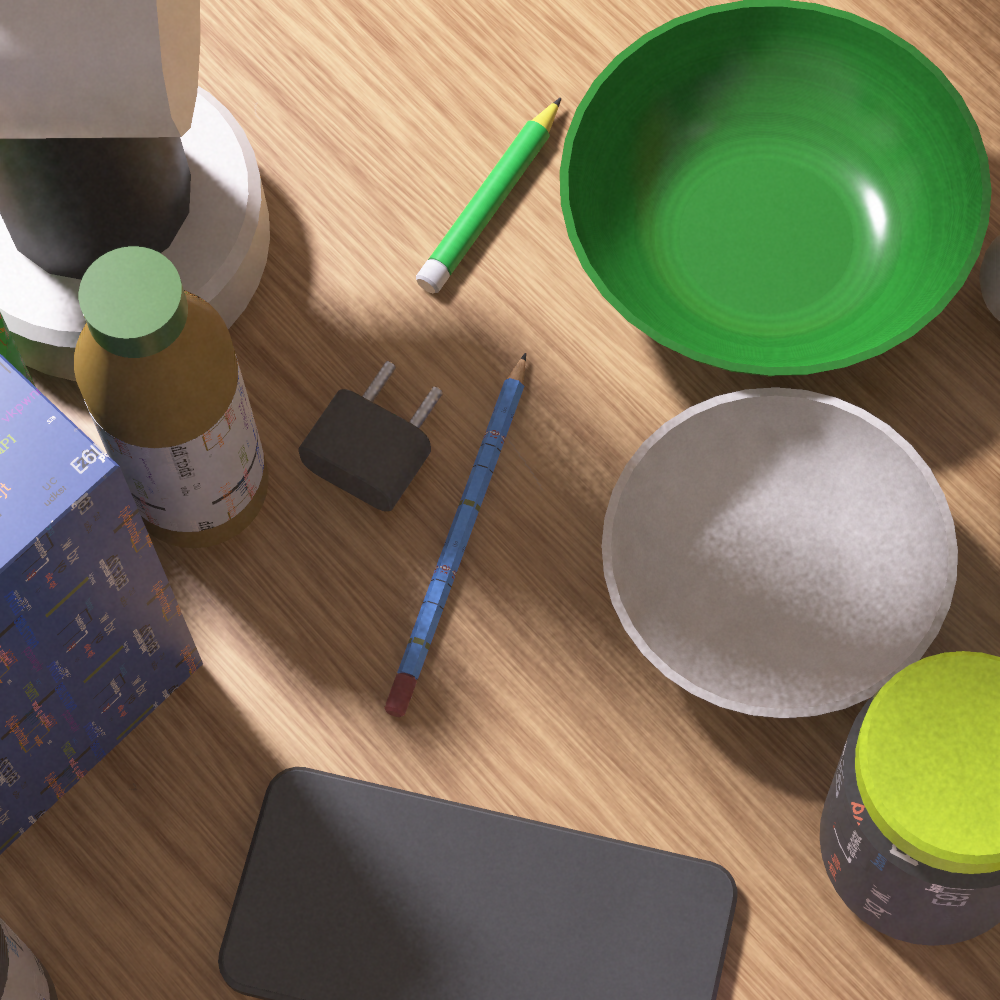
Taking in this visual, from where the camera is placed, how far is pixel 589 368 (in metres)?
0.861

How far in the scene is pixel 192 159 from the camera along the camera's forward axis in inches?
33.73

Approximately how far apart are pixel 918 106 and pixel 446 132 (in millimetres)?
169

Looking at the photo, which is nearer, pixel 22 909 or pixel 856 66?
pixel 22 909

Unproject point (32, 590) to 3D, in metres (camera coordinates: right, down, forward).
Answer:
(-0.129, 0.025, 0.681)

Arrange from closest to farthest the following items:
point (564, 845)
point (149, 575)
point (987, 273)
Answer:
1. point (149, 575)
2. point (564, 845)
3. point (987, 273)

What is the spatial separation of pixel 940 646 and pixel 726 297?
0.144 m

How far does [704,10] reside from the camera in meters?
0.866

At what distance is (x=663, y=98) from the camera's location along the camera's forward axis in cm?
87.6

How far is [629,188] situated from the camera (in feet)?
2.862

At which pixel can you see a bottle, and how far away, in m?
(169, 400), 0.742 m

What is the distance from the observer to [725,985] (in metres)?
0.777

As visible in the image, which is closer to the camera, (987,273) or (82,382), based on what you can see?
(82,382)

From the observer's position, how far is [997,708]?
70.6cm

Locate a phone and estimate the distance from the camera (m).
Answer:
(462,904), 0.781 m

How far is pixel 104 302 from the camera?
71.7 centimetres

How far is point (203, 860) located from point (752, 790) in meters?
0.179

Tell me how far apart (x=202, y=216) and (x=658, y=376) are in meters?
0.166

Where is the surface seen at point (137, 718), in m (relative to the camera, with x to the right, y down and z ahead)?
(-0.119, 0.071, 0.810)
